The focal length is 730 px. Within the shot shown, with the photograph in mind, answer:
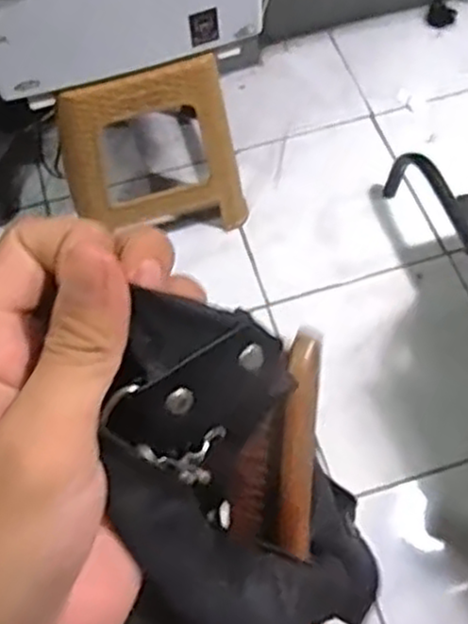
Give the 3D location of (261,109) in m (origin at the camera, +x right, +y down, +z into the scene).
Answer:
(0.067, -0.490, 1.721)

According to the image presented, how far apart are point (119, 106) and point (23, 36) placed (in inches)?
8.54

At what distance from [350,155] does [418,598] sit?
0.922 m

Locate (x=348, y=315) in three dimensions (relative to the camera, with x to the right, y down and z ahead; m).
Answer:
(0.219, 0.003, 1.426)

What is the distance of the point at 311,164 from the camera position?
1668mm

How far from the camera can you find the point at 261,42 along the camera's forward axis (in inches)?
69.46

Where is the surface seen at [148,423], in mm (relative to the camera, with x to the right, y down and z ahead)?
(-24, 30, 208)

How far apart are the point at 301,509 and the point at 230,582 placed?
17.0 centimetres

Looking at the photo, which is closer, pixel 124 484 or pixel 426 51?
pixel 124 484

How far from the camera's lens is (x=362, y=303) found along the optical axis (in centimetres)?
144.2

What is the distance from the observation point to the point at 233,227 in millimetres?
1573

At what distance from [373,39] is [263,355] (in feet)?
5.842

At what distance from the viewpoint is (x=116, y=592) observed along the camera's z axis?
0.206 m

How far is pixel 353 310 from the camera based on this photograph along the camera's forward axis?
1434mm

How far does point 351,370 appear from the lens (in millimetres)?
1412

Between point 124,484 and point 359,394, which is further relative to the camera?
point 359,394

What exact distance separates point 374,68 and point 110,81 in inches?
33.53

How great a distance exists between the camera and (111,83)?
1.185 metres

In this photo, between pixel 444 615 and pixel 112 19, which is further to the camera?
pixel 444 615

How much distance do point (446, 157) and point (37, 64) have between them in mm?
969

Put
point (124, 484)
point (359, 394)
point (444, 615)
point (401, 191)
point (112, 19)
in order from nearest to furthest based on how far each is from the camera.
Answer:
point (124, 484)
point (112, 19)
point (444, 615)
point (359, 394)
point (401, 191)

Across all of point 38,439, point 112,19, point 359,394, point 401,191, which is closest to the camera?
point 38,439

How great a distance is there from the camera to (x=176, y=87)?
1233mm
